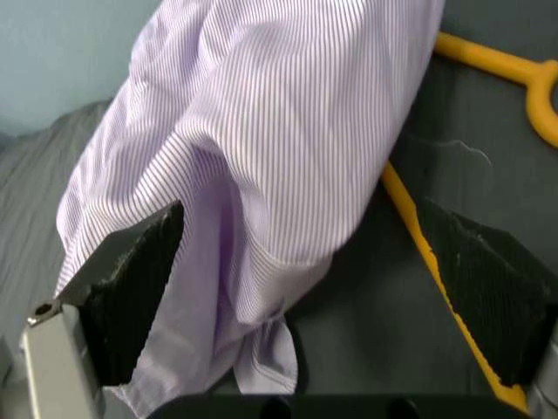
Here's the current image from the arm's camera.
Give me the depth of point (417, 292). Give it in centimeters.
16.7
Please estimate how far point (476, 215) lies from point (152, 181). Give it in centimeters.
18.2
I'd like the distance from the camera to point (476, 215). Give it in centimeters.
16.6
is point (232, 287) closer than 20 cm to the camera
yes
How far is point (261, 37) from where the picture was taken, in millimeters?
141
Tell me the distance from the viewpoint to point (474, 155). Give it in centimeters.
18.0
